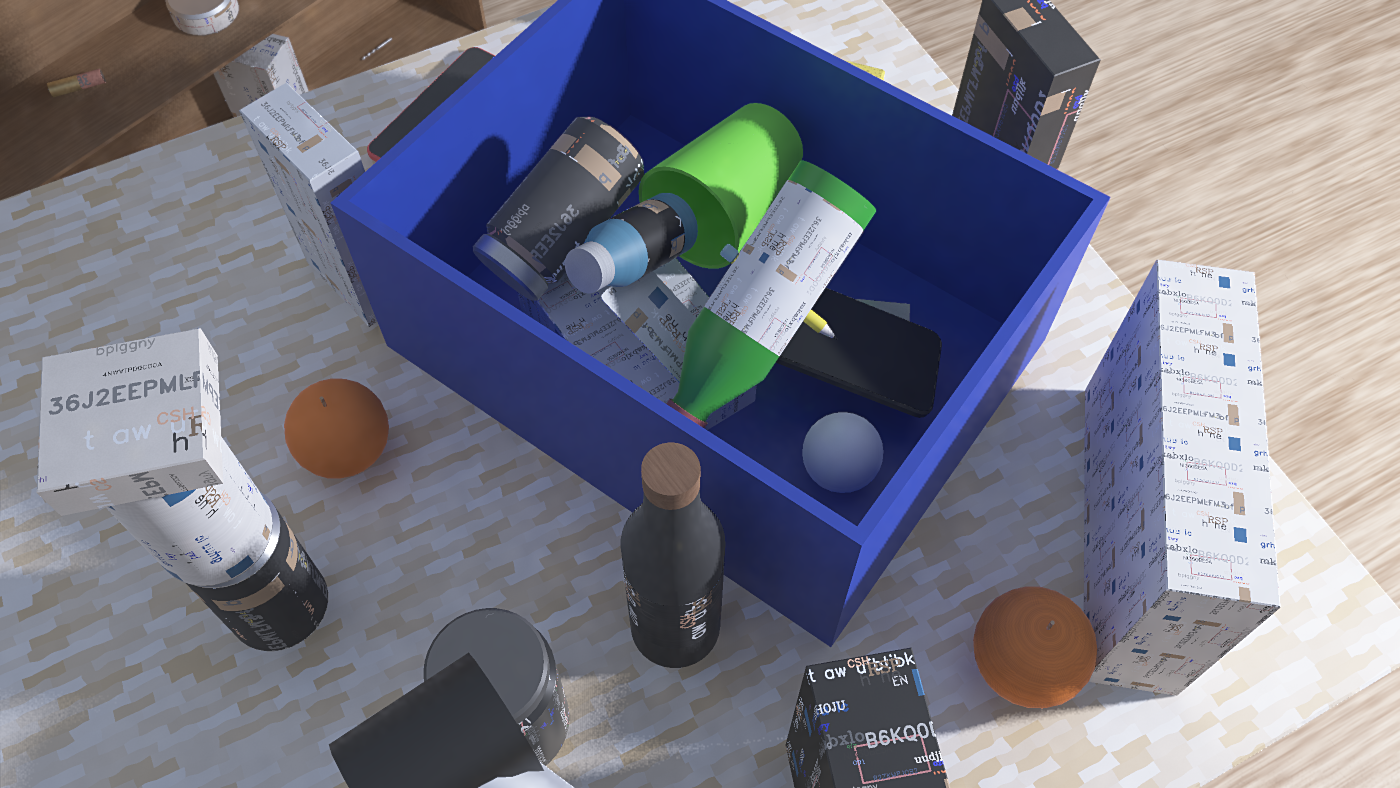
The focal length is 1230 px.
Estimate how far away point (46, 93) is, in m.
1.562
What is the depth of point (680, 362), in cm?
82.4
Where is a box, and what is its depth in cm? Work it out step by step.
Pixel: (129, 422)
Endpoints: (112, 344), (141, 499)
Span in pixels = sqrt((141 - 112)**2 + (499 - 344)**2) = 158 px
Real span ~ 8.1 cm
Distance = focal length * real span / span in pixels = 1230 * 8.1 / 158 = 63.1 cm
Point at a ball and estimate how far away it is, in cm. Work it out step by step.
Pixel: (842, 452)
Endpoints: (814, 424), (871, 480)
Span in pixels = sqrt((871 - 814)**2 + (480 - 424)**2) = 80 px
Real span ~ 5.4 cm
Distance = focal length * real span / span in pixels = 1230 * 5.4 / 80 = 83.0 cm
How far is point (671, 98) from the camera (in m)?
0.994
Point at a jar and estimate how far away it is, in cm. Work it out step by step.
Pixel: (559, 206)
Endpoints: (500, 278), (620, 135)
Span in pixels = sqrt((620 - 500)**2 + (278 - 135)**2) = 187 px
Real span ~ 12.8 cm
Distance = focal length * real span / span in pixels = 1230 * 12.8 / 187 = 84.2 cm
